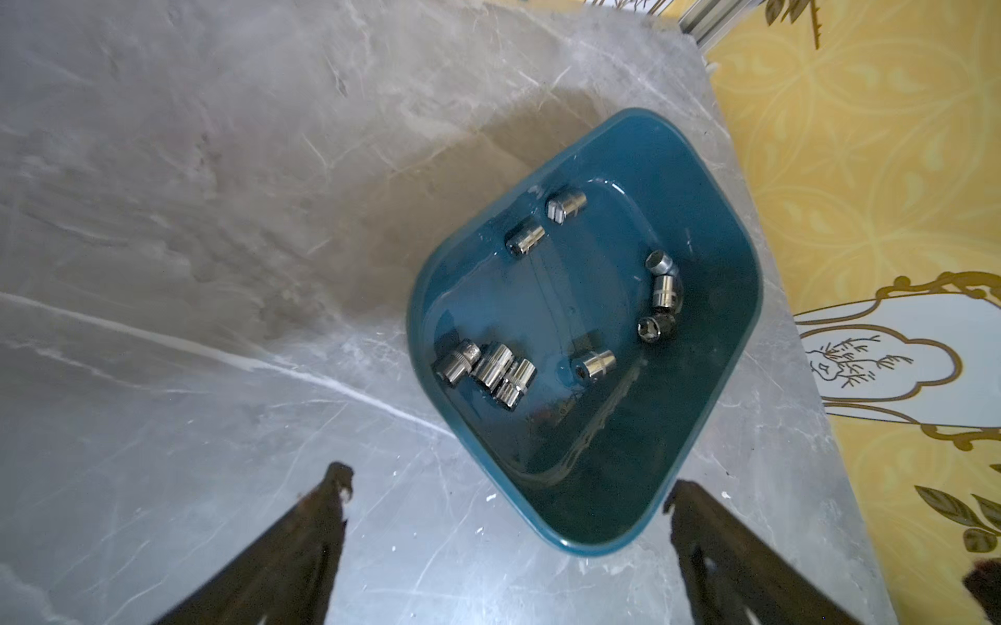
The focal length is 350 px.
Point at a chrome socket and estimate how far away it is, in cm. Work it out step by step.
Pixel: (519, 376)
Edge pixels: (501, 404), (529, 361)
Size in the image = √((529 − 501)² + (404 − 361)²) = 51 px
Physical size ≈ 3.2 cm
Depth = focal length × physical size ÷ size in the image = 350 × 3.2 ÷ 51 = 22.0 cm
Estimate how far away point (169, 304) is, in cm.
16.4
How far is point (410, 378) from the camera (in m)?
0.201
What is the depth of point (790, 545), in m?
0.302
